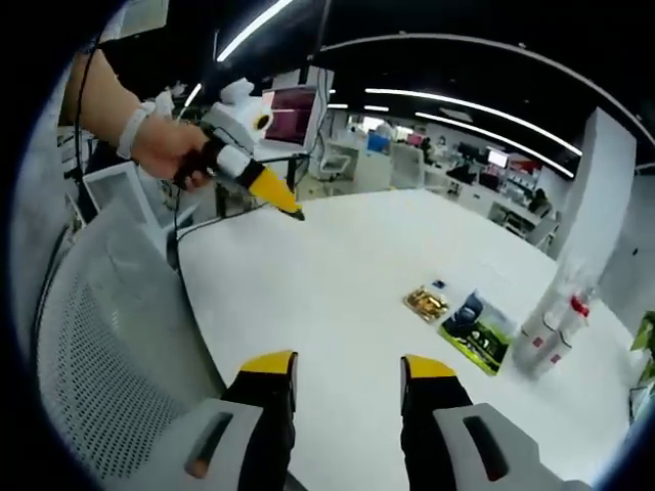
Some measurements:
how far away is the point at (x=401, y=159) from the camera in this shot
I'd estimate 185.8 centimetres.
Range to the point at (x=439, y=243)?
That's 52.2 centimetres.
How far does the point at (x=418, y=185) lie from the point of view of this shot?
181.3 centimetres from the camera.
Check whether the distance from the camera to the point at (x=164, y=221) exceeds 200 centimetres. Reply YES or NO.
NO
